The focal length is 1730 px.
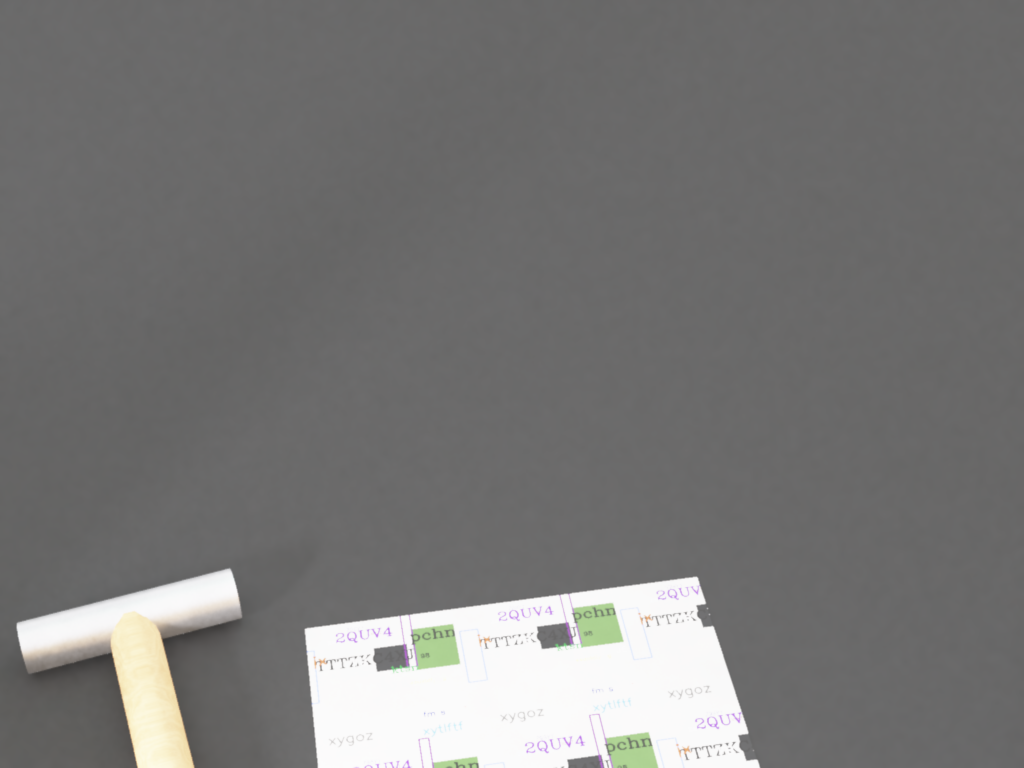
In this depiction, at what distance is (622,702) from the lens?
0.863 meters

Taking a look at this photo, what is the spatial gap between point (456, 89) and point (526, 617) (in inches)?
20.54

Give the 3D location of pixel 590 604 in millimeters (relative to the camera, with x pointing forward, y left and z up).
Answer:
(912, -41, -117)

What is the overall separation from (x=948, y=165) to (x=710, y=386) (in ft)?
0.977

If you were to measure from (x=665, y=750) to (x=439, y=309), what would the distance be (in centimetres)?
36.4

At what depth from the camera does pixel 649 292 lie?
1.110 meters

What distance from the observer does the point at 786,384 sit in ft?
3.417

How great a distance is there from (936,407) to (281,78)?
0.569 meters

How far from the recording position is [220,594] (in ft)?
2.915

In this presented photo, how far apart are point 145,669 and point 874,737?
360 millimetres

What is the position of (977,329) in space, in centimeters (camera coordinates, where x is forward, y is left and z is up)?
(107.8, -29.1, 3.4)

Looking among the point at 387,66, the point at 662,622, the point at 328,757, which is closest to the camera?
the point at 328,757

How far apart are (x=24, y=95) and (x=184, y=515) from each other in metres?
0.477

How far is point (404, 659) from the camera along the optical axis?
885mm

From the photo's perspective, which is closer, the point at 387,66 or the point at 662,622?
the point at 662,622

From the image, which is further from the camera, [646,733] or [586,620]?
[586,620]

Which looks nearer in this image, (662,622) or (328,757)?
(328,757)

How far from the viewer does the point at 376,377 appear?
105.1 centimetres

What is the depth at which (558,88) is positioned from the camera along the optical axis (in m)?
1.295

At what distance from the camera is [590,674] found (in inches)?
34.52

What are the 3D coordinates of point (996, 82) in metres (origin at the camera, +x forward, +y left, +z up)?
(1.294, -0.363, 0.226)

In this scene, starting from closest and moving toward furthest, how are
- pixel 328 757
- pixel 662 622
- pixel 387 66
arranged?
1. pixel 328 757
2. pixel 662 622
3. pixel 387 66

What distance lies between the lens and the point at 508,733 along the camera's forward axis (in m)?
0.850
